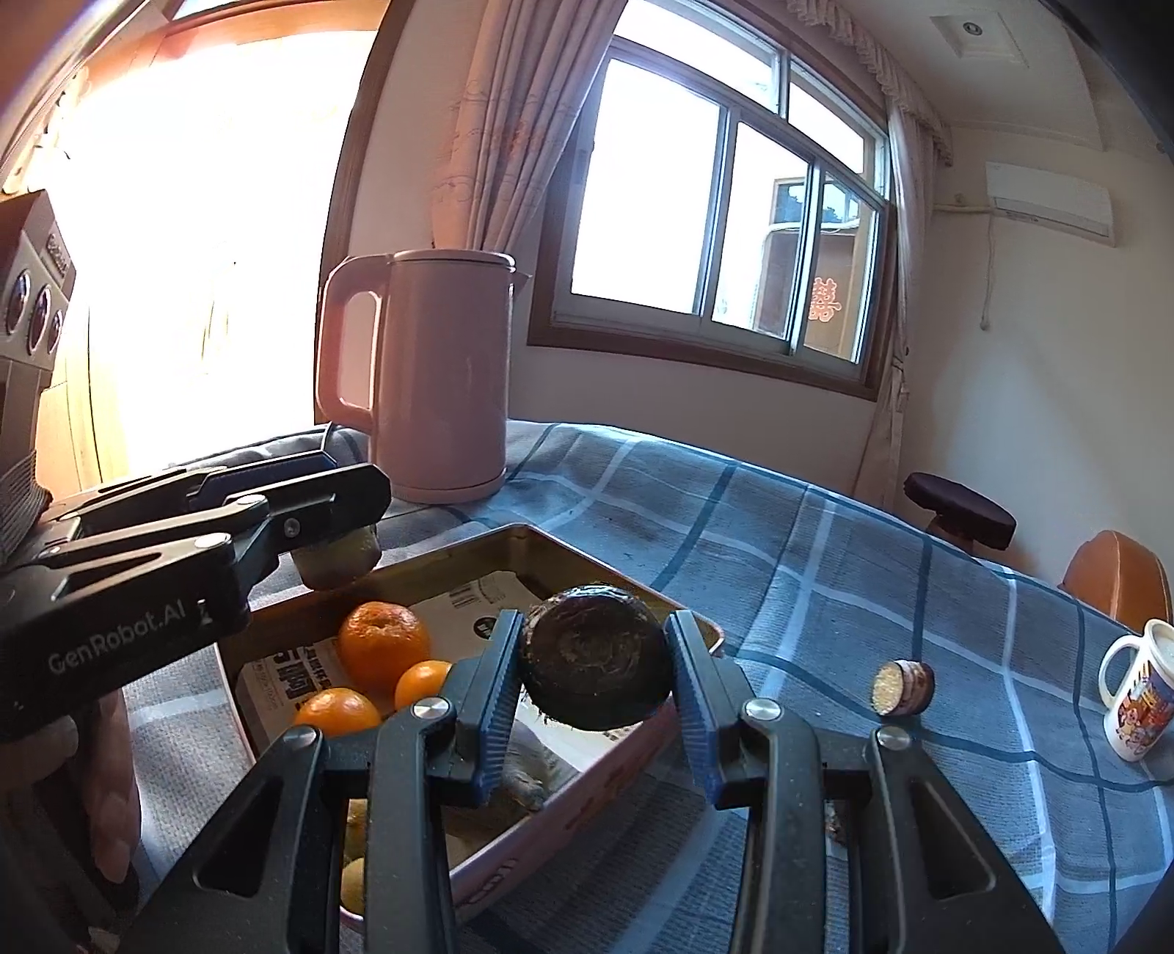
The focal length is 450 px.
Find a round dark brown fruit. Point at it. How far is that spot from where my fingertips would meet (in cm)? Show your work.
Where the fingertips would meet: pixel (595, 629), depth ≈ 12.9 cm
Round dark brown fruit: pixel (596, 664), depth ≈ 10.1 cm
Forward = object depth − fingertip depth = 10.1 − 12.9 = -2.8 cm
Right of the fingertips ≈ 0.0 cm
Down from the fingertips ≈ 0.1 cm
Total distance = √(forward² + right² + down²) = √((-2.8)² + 0.0² + 0.1²) = 2.8 cm
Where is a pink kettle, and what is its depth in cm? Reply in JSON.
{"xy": [434, 419], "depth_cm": 38.1}
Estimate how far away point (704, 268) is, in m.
1.34
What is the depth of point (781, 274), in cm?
154.3
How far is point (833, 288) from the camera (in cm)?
173.3
